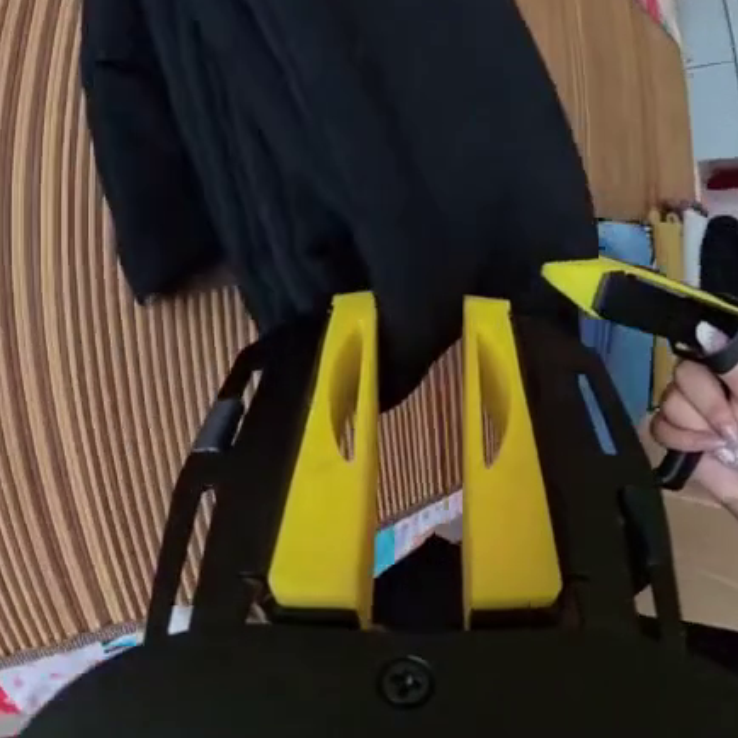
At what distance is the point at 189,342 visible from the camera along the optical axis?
11.66 inches

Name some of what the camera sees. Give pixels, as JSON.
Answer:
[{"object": "black pants", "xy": [320, 72]}]

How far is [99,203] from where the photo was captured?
250 millimetres

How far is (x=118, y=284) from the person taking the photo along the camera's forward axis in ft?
0.872

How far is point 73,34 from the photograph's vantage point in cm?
21.5

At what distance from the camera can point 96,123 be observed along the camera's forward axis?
224 millimetres

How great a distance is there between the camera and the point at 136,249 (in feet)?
0.825
